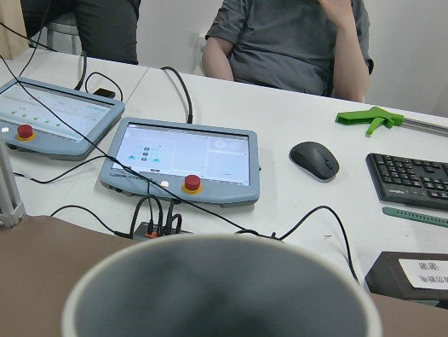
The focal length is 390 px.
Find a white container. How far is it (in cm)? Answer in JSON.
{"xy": [192, 312], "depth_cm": 14.8}
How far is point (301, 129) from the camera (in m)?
0.94
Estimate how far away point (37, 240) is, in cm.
51.3
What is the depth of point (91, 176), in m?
0.76
